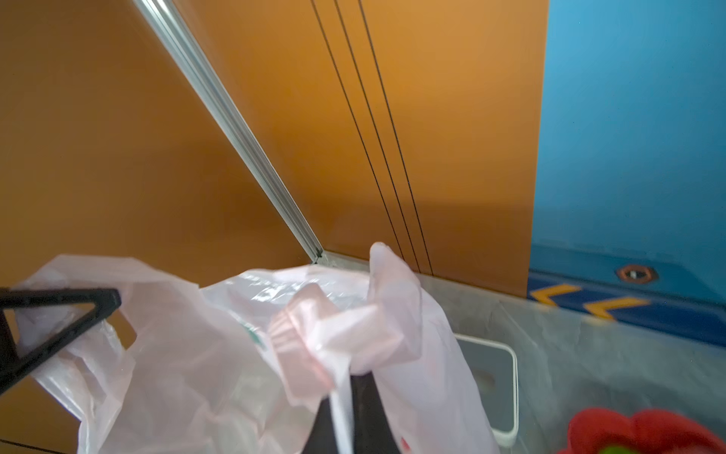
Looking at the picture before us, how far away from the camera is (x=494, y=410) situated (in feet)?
1.245

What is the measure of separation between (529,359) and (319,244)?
0.615 metres

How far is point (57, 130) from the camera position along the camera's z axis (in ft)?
1.365

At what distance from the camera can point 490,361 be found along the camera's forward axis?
42.4cm

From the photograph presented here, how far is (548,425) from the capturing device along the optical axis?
0.390 metres

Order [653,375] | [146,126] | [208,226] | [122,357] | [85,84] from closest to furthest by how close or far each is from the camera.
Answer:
1. [122,357]
2. [653,375]
3. [85,84]
4. [146,126]
5. [208,226]

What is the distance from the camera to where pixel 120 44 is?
46.5cm

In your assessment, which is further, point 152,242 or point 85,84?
point 152,242

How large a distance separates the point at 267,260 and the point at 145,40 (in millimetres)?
535

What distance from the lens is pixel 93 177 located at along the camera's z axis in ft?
1.490

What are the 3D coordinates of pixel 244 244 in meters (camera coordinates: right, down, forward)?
(-0.303, 0.064, 0.698)

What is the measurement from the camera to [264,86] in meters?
0.504

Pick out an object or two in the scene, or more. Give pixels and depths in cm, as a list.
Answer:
- white-and-grey rectangular box (500,377): 40.5 cm

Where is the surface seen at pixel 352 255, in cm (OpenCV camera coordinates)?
(-0.6, 10.4, 78.9)

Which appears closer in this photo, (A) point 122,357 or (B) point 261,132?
(A) point 122,357

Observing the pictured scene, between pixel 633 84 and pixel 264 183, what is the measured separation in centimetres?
70.4

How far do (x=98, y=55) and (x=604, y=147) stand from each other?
784 millimetres

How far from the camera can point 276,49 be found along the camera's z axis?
43.2 centimetres
